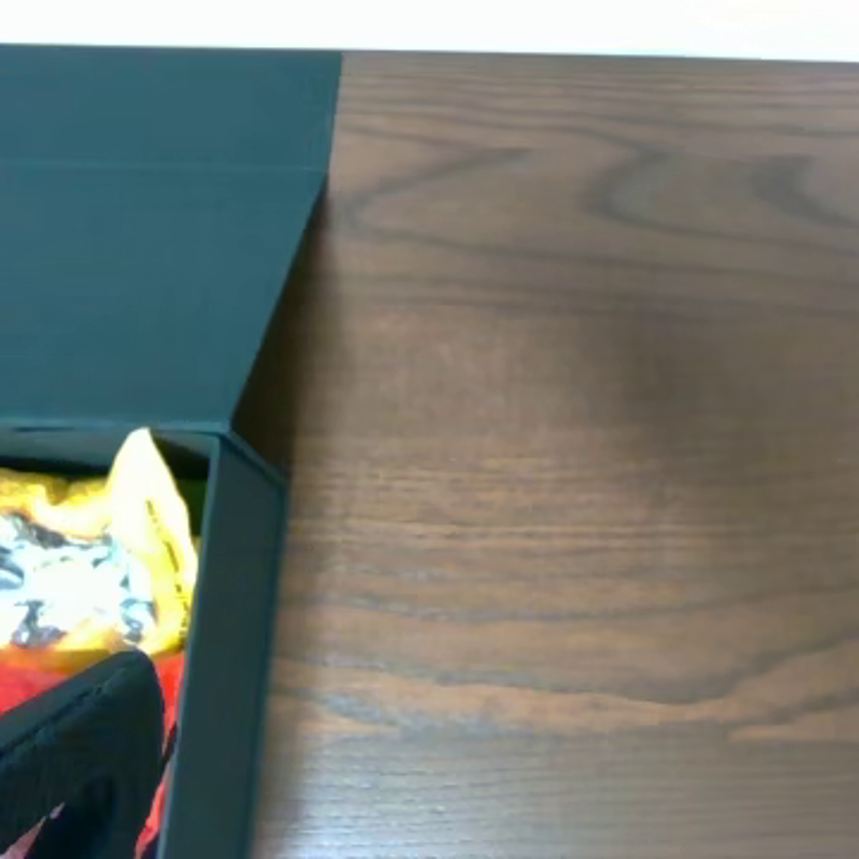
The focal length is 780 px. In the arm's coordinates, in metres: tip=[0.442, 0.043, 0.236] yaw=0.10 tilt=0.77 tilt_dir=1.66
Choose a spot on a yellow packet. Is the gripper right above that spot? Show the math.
Yellow packet: at (36, 564)
Spot straight below the gripper: (522, 705)
Error right in the picture ≈ -0.181 m
Error up in the picture ≈ 0.048 m
Picture right, in the arm's axes = (cos(yaw), sin(yaw)) = (cos(0.10), sin(0.10)) = (0.995, 0.100)
Picture up, in the arm's axes = (-sin(yaw), cos(yaw)) = (-0.100, 0.995)
Move = error right × picture right + error up × picture up = -0.181 × (0.995, 0.100) + 0.048 × (-0.100, 0.995) = (-0.185, 0.030) m
Goal = tip + move = (0.442, 0.043) + (-0.185, 0.030) = (0.257, 0.073) m
Distance to move = √((-0.185)² + 0.030²) = 0.187 m
Lined up (within 0.02 m)? 0.187 ≥ 0.02, so no
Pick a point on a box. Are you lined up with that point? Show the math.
Box: at (36, 320)
Spot straight below the gripper: (522, 705)
Error right in the picture ≈ -0.197 m
Error up in the picture ≈ 0.144 m
Picture right, in the arm's axes = (cos(yaw), sin(yaw)) = (cos(0.10), sin(0.10)) = (0.995, 0.100)
Picture up, in the arm's axes = (-sin(yaw), cos(yaw)) = (-0.100, 0.995)
Move = error right × picture right + error up × picture up = -0.197 × (0.995, 0.100) + 0.144 × (-0.100, 0.995) = (-0.210, 0.124) m
Goal = tip + move = (0.442, 0.043) + (-0.210, 0.124) = (0.232, 0.167) m
Distance to move = √((-0.210)² + 0.124²) = 0.244 m
Lined up (within 0.02 m)? 0.244 ≥ 0.02, so no
